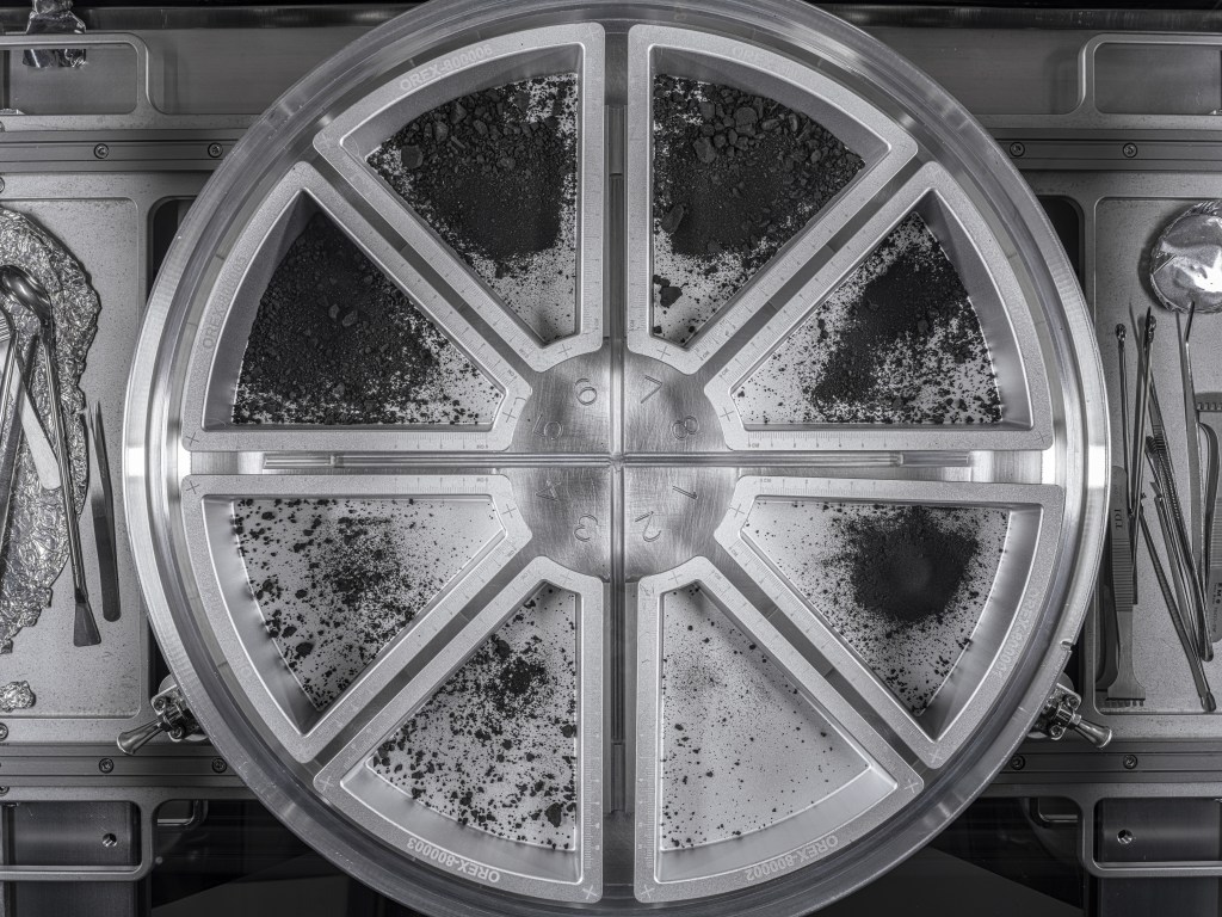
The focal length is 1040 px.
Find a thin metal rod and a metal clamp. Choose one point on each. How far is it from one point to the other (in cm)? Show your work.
Thin metal rod: pixel (1177, 621), depth ≈ 47.7 cm
Metal clamp: pixel (164, 720), depth ≈ 44.1 cm
Difference in the image plane ≈ 45.0 cm
Depth difference = 47.7 - 44.1 = 3.6 cm
Distance = √(difference in the image plane² + depth difference²) = √(45.0² + 3.6²) = 45.1 cm
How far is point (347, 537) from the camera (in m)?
0.447
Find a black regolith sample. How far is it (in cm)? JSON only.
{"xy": [500, 191], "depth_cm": 44.5}
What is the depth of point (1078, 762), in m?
0.472
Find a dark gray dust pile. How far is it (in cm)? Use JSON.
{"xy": [728, 194], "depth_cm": 44.6}
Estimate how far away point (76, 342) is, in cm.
47.3
